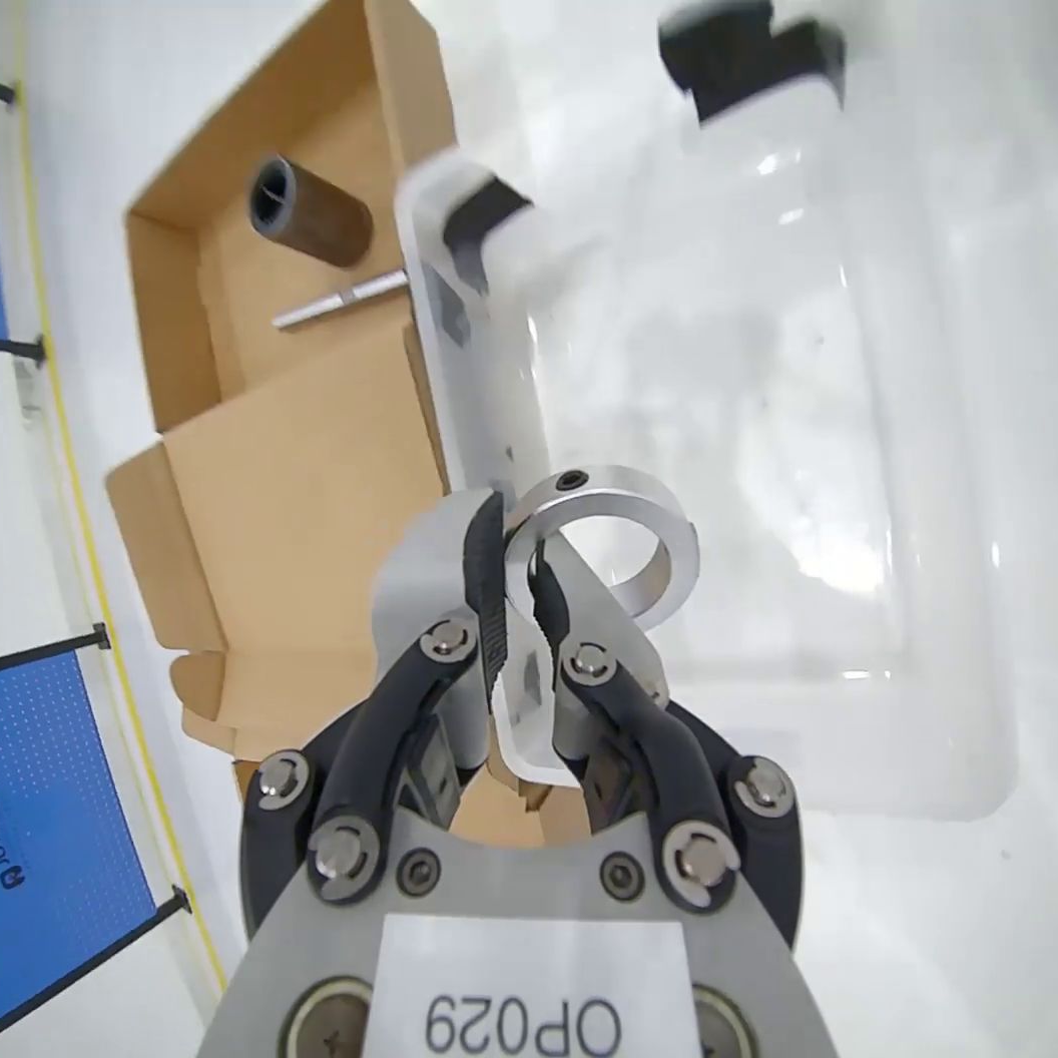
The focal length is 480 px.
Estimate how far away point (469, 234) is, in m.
0.25
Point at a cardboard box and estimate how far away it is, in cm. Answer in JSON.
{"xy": [298, 457], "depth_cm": 33.9}
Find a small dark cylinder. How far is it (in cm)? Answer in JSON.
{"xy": [294, 207], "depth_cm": 29.8}
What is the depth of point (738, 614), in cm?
26.3
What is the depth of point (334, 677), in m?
0.36
